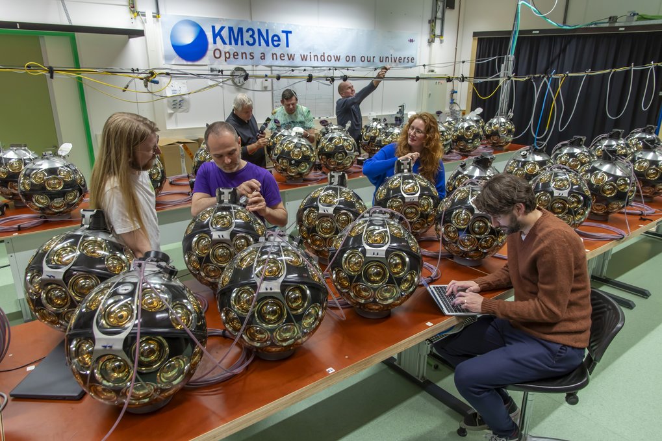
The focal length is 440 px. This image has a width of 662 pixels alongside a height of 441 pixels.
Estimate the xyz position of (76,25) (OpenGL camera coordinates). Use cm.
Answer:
(-307, 236, -530)

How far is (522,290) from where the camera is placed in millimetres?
1926

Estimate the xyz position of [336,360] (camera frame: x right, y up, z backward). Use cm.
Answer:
(2, -49, -153)

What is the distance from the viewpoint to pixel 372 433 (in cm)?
230

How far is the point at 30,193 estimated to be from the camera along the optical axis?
2793 mm

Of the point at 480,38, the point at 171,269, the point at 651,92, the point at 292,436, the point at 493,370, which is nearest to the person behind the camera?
the point at 171,269

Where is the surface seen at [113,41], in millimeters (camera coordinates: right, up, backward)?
(-2986, 2460, -6020)

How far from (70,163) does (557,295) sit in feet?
9.89

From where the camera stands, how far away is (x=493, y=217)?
1.84 meters

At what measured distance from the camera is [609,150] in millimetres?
3287

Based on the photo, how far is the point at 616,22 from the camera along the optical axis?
25.8 feet

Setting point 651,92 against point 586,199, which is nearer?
point 586,199

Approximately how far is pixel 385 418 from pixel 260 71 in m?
6.39

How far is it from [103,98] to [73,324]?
19.3 ft

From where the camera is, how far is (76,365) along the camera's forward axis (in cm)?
116

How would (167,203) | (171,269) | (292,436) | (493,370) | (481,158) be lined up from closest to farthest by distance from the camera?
(171,269), (493,370), (292,436), (481,158), (167,203)

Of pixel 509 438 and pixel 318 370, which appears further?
pixel 509 438

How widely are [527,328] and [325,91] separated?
7.16m

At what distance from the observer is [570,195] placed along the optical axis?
103 inches

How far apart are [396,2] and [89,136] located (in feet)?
21.4

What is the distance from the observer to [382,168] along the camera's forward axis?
3.17 m

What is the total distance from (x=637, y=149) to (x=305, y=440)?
13.4ft
